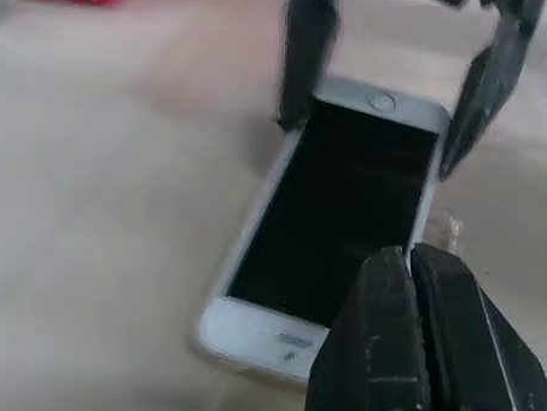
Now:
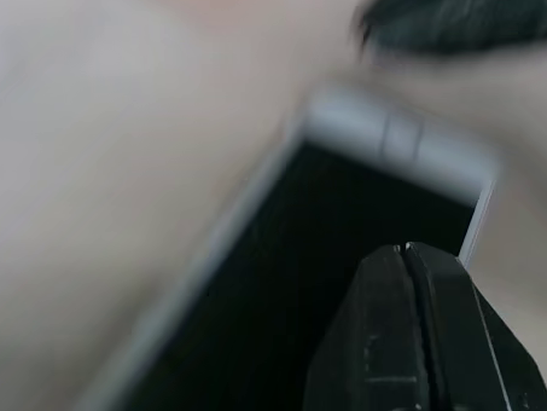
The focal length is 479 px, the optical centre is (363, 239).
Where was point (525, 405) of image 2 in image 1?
on the gripper
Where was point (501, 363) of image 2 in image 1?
on the gripper
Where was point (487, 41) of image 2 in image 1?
moved
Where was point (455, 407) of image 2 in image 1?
on the gripper
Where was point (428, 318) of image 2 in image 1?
on the gripper
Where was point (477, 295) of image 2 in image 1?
on the gripper
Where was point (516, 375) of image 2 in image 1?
on the gripper
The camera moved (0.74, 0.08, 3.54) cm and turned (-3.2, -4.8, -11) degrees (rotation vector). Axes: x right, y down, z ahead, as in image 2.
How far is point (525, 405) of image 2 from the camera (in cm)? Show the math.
Match in image 1: it moves with the camera, so can't triangulate
Depth ≈ 5.7 cm
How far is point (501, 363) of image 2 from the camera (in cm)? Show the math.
Match in image 1: it moves with the camera, so can't triangulate
Depth ≈ 6.1 cm
